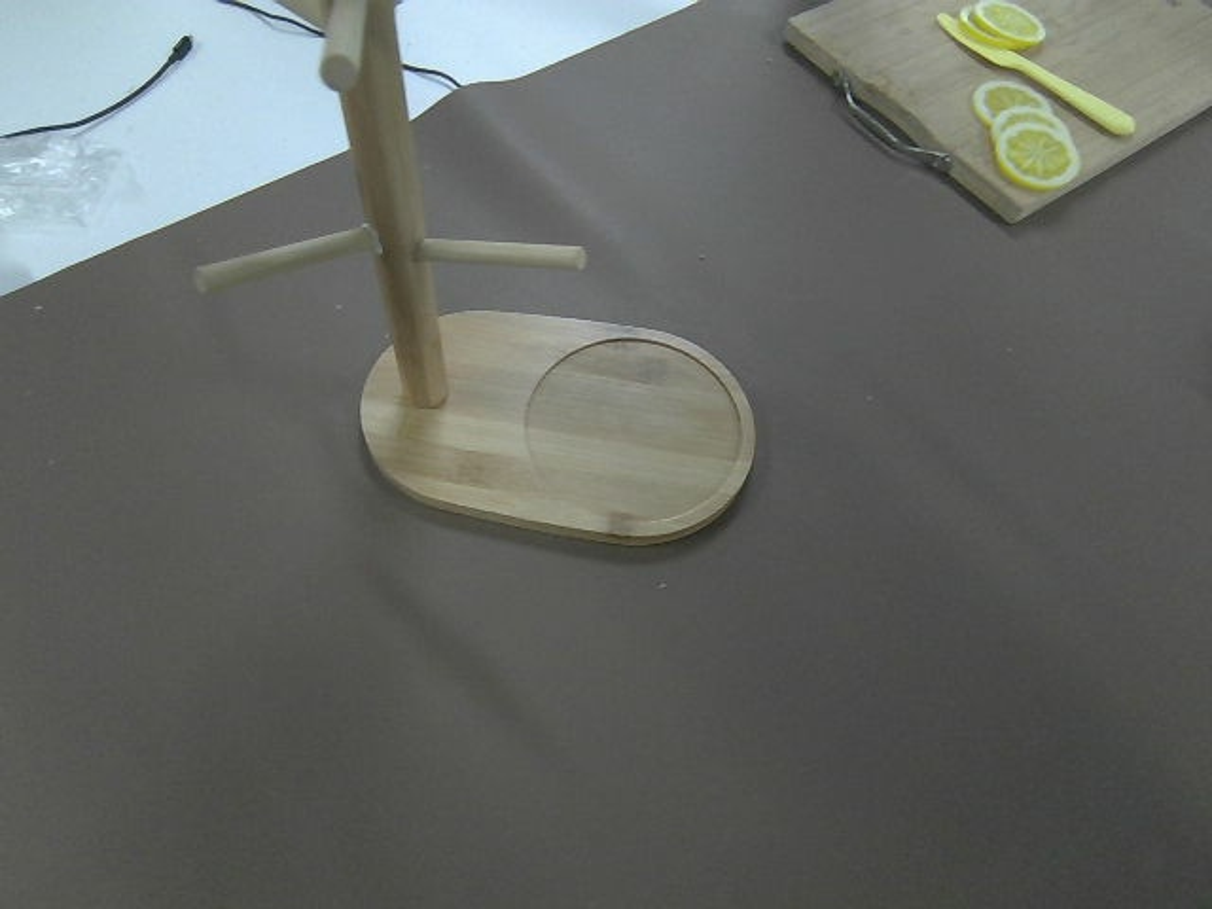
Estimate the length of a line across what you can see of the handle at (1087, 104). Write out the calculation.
True span ≈ 9.4 cm
Edges: (1019, 66), (1133, 131)
Span in the image = √((1133 − 1019)² + (131 − 66)²) = 131 px
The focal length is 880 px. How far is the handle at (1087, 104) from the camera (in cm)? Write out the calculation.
Depth = focal length × true span ÷ span in the image = 880 × 9.4 ÷ 131 = 63.1 cm
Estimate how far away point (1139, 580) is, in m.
0.47
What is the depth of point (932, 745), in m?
0.41
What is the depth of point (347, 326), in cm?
52.1
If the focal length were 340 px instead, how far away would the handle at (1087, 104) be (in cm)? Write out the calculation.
Depth = focal length × true span ÷ span in the image = 340 × 9.4 ÷ 131 = 24.4 cm
